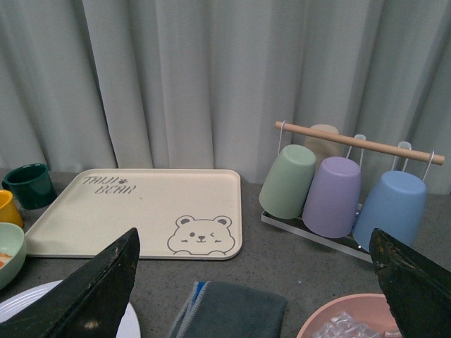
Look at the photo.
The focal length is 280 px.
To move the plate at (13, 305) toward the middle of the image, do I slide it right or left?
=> right
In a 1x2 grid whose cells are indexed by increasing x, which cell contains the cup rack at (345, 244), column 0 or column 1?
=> column 1
